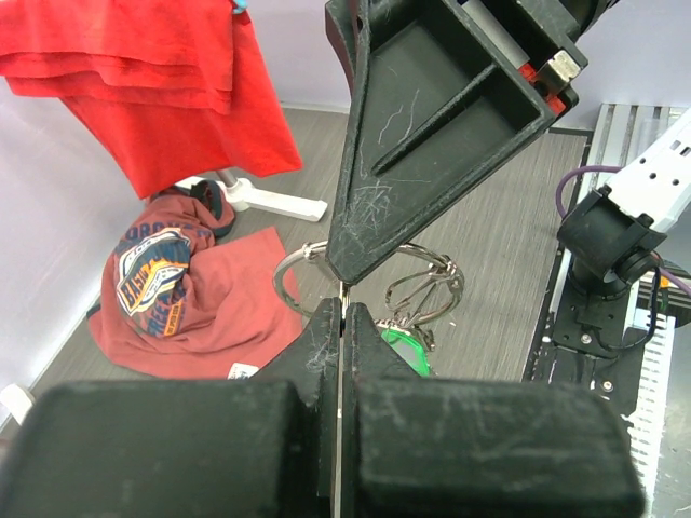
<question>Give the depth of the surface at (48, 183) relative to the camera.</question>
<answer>I'd say 0.666 m.</answer>
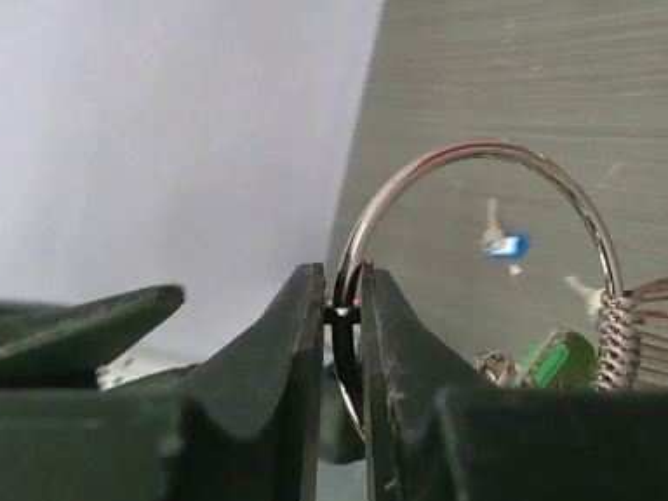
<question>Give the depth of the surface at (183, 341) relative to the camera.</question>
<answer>I'd say 0.879 m.</answer>
